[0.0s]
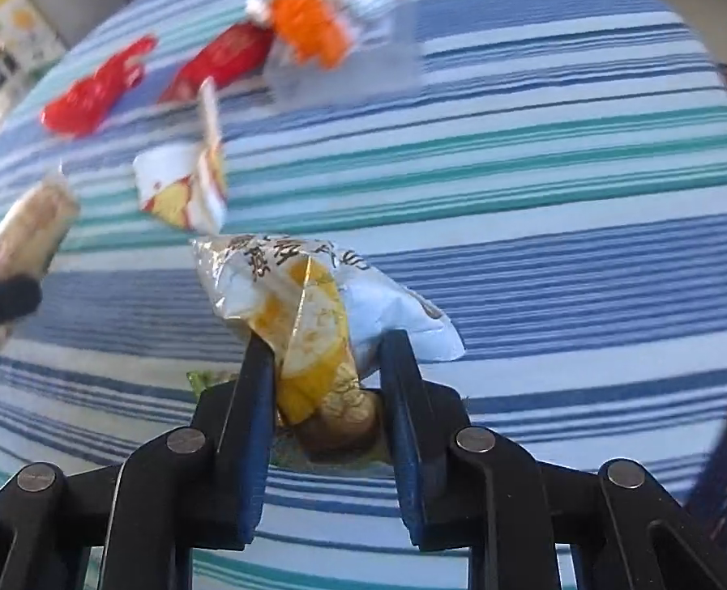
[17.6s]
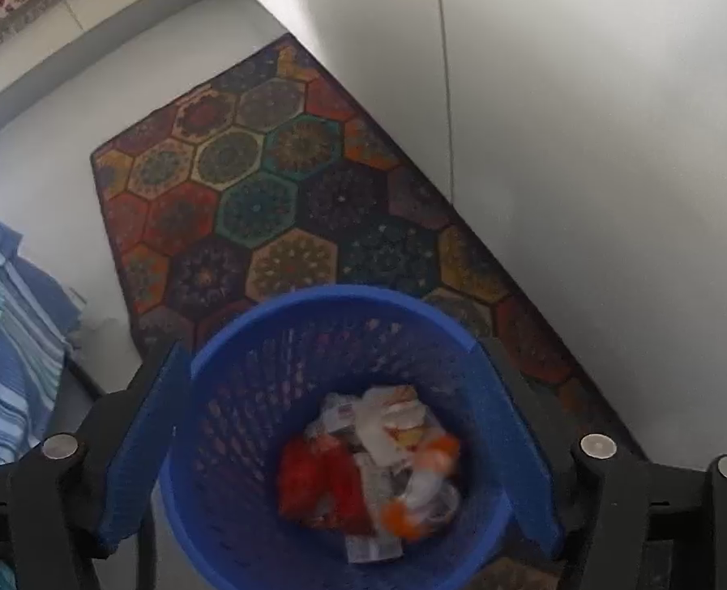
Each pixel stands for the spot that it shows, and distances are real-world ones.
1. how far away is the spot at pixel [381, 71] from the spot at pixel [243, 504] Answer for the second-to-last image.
9.5 inches
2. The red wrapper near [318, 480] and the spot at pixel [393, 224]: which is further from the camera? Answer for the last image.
the spot at pixel [393, 224]
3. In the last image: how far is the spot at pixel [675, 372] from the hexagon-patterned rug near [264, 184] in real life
24.1 inches
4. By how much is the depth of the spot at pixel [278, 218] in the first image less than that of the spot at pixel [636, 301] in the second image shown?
2.8 inches
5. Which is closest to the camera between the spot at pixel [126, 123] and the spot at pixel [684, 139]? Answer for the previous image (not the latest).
the spot at pixel [684, 139]
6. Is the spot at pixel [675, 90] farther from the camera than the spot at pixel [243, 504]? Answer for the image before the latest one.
yes
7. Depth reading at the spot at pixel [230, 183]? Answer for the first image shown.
10.8 inches
